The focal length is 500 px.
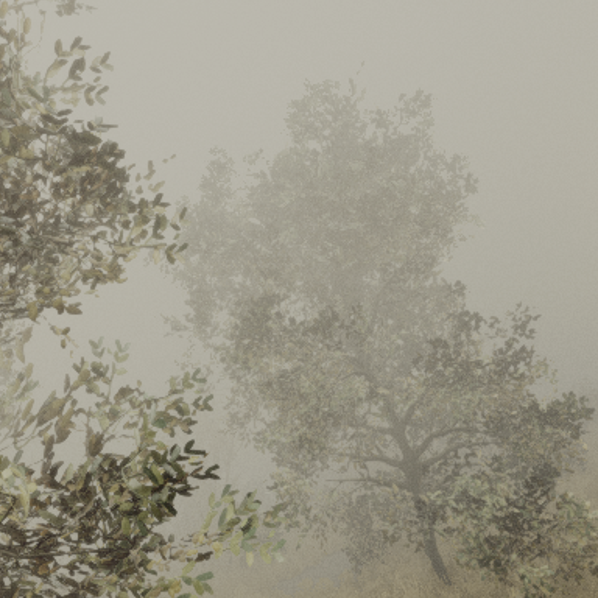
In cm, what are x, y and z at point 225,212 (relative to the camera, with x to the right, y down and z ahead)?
(-262, -312, 1706)

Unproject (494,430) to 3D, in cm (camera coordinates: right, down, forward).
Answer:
(514, 334, 1404)

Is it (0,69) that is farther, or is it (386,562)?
(386,562)

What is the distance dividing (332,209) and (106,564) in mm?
11326

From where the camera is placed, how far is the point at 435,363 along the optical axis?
14074 mm

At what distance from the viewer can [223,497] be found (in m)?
5.54

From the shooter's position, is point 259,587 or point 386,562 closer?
point 386,562

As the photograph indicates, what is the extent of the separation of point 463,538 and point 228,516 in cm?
971

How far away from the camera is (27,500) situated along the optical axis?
4.31 m

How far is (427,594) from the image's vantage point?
50.7 ft

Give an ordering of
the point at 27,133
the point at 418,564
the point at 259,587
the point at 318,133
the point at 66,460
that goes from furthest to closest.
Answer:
the point at 66,460 → the point at 259,587 → the point at 418,564 → the point at 318,133 → the point at 27,133

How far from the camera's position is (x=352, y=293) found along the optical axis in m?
18.6

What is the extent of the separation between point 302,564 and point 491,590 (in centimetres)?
1298

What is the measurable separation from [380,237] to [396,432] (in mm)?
6297

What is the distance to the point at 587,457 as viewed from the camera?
25.9 meters

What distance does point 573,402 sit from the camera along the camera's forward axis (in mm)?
13490

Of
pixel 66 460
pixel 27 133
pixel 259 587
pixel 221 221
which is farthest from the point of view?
pixel 66 460

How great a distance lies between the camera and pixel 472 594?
14679mm

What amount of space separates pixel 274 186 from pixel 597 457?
22.3 metres

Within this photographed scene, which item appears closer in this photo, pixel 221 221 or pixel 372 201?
pixel 372 201

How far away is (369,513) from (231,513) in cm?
1749

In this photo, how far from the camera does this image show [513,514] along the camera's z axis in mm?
12143

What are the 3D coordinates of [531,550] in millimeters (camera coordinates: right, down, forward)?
(4858, 5156, 11514)
